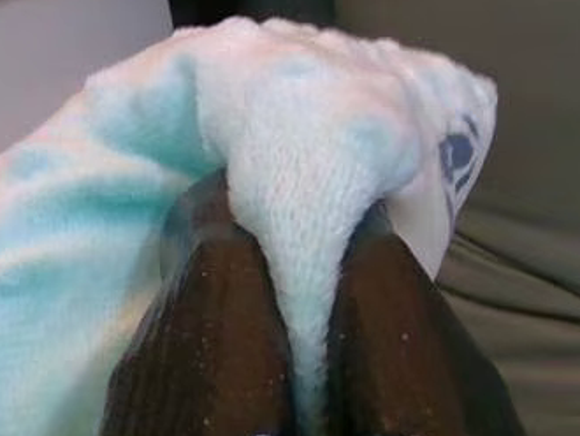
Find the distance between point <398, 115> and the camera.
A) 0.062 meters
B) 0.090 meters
B

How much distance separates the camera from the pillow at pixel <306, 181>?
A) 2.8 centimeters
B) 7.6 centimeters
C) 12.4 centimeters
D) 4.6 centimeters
B

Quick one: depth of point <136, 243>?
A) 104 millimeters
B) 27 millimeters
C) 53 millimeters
A

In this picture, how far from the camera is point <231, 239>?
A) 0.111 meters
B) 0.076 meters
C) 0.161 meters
B

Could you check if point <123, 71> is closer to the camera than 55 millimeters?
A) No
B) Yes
A

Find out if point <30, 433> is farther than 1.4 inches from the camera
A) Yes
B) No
A

